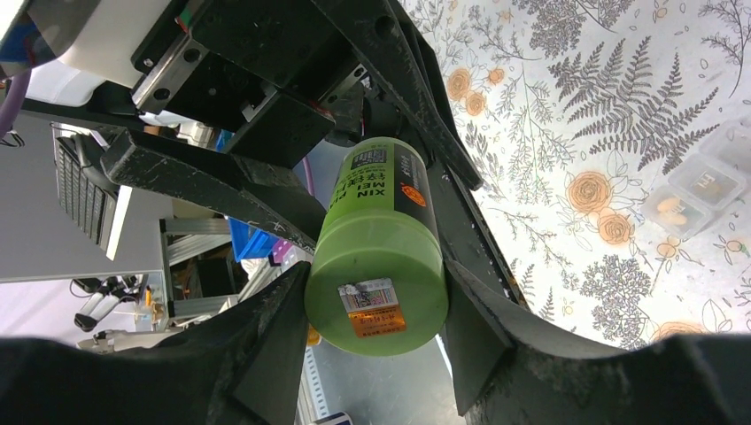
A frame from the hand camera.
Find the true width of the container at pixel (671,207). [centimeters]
3.1
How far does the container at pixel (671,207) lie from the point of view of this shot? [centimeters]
30.8
